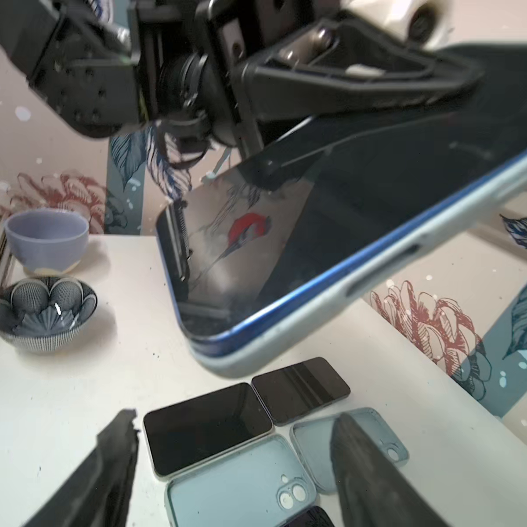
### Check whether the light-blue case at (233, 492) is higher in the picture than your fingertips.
no

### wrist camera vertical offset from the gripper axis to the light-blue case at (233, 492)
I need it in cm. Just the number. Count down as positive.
24.7

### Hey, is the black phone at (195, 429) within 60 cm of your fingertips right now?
yes

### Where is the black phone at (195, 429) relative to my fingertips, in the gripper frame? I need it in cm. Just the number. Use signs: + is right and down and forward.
-4.5, 23.1, 16.1

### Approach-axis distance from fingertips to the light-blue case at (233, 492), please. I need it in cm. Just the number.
10.7

